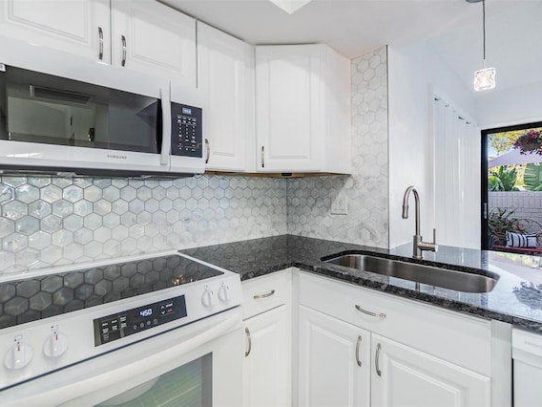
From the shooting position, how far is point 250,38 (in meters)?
1.60

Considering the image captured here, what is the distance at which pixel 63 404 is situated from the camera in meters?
0.71

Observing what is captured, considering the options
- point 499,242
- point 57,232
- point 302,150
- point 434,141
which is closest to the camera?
point 57,232

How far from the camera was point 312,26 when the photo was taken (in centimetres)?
149

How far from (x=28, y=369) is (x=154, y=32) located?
1296 mm

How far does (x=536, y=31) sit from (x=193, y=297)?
304 centimetres

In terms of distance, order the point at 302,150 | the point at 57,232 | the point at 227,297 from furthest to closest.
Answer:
1. the point at 302,150
2. the point at 57,232
3. the point at 227,297

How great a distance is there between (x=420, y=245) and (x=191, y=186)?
4.39ft

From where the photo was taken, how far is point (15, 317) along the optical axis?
2.55 ft

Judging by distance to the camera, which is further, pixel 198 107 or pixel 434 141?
pixel 434 141

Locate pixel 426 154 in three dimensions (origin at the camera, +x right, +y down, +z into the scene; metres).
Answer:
(1.18, -0.37, 2.14)

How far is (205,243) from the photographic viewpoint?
177 centimetres

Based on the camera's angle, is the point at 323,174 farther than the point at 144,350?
Yes

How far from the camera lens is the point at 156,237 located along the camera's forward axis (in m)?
1.56

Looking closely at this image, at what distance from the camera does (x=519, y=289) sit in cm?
100

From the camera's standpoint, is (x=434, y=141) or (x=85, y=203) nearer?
(x=85, y=203)

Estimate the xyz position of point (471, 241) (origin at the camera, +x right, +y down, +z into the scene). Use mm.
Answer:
(2269, 424, 3176)

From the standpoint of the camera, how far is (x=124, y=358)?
79 centimetres

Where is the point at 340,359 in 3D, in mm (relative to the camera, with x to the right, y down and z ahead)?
(314, 707, 1277)

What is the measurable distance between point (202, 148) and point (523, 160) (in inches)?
146

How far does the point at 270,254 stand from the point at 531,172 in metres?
3.36

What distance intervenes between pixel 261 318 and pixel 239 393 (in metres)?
0.32

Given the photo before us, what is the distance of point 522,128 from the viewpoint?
3.19m
